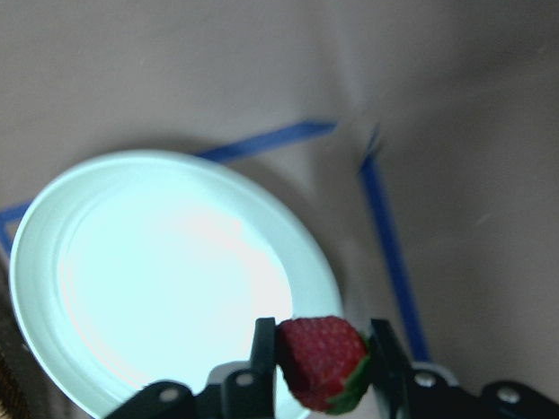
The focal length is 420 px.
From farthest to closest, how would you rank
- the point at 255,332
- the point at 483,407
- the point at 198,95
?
the point at 198,95
the point at 255,332
the point at 483,407

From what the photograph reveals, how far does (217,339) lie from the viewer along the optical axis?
0.928ft

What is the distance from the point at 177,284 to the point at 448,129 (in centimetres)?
19.0

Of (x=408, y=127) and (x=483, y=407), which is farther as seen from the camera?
(x=408, y=127)

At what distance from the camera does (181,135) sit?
24.4 centimetres

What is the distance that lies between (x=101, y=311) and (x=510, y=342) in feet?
0.880

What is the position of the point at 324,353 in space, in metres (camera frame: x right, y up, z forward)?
(0.015, -0.046, 0.134)

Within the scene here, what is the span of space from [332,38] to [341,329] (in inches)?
5.92

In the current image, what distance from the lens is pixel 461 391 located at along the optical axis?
103 mm

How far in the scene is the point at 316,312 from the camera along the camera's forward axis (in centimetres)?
26.6

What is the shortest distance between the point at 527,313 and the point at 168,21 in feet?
0.871

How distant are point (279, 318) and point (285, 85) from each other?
144 mm

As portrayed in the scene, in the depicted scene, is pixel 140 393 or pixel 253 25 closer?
pixel 140 393

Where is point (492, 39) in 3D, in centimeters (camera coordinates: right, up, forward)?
(10.7, 8.6, 20.8)

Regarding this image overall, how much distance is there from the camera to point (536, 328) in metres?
0.249

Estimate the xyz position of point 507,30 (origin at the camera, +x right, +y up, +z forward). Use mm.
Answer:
(113, 89, 206)

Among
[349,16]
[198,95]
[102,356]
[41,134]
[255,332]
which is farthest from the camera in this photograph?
[102,356]

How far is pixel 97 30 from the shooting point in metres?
0.238

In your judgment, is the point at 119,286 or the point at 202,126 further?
the point at 119,286

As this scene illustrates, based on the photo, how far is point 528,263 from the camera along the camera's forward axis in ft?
0.779

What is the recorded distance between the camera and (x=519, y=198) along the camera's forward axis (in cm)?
22.9

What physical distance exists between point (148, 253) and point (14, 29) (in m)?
0.152

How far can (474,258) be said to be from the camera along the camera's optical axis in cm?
24.1
